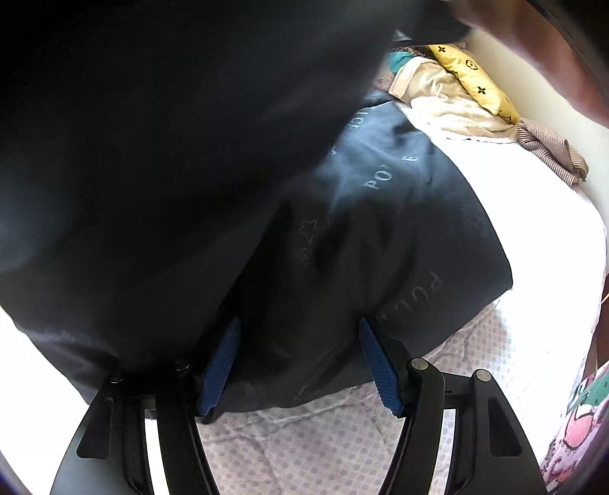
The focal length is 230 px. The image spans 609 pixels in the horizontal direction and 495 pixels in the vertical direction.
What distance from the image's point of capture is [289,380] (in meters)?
0.103

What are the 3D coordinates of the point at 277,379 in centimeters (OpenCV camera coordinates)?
(-1.0, 5.8, 10.2)

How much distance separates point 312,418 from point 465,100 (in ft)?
2.434

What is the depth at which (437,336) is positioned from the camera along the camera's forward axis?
4.52 inches

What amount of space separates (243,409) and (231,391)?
0.015m

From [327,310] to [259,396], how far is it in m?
0.057

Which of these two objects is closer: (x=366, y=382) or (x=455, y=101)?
(x=366, y=382)

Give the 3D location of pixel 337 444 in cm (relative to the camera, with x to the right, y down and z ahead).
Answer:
(2.2, 9.9, 9.5)

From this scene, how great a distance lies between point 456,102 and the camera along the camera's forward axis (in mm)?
397

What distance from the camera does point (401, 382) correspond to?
2.65 inches

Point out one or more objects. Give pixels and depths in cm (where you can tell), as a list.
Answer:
- yellow patterned cloth (472, 79)
- cream garment (445, 106): 39.3 cm
- large dark coat (380, 236)

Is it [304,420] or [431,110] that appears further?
[431,110]

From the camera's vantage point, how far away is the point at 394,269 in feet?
0.367

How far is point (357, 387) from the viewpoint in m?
0.117

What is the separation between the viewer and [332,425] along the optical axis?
103 mm

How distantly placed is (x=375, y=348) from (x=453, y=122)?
1.800ft

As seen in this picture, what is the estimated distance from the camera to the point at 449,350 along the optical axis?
12.3 centimetres

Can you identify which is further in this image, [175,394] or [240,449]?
[240,449]
